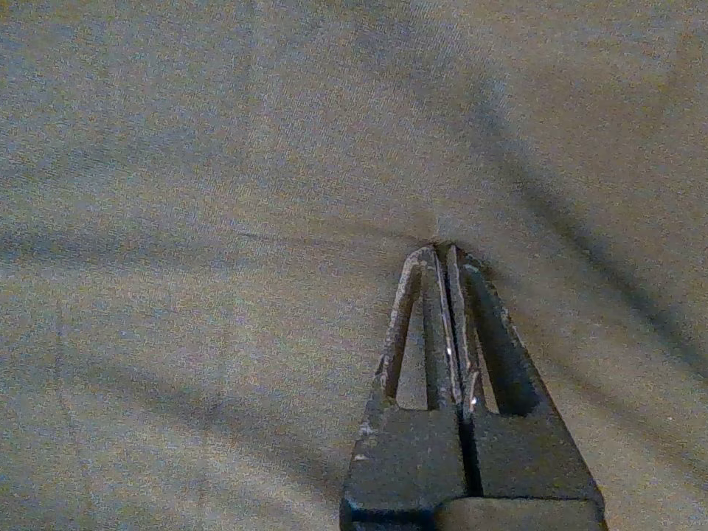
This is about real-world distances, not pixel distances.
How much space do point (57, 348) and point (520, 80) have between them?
6.14 inches

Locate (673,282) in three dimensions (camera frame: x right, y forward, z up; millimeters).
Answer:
(85, 118, -5)

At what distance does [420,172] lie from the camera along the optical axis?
0.13 m

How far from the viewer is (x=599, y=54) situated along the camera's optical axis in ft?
0.38

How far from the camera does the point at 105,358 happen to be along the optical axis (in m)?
0.15

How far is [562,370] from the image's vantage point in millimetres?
128

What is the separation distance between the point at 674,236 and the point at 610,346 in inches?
1.35

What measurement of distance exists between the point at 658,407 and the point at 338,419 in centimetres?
9.1

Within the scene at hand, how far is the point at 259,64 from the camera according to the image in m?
0.14

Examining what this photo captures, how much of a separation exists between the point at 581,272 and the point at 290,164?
86mm

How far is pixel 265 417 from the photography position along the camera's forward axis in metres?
0.14

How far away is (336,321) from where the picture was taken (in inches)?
5.60

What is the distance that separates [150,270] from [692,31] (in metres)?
0.16

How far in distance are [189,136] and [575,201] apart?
109 millimetres

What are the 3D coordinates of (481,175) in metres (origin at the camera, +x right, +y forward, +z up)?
(0.035, 0.127, 0.025)

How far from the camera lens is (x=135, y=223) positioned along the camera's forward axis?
146 millimetres

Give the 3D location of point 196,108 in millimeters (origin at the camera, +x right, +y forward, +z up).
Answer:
(-44, 138, 44)

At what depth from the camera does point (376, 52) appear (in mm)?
128
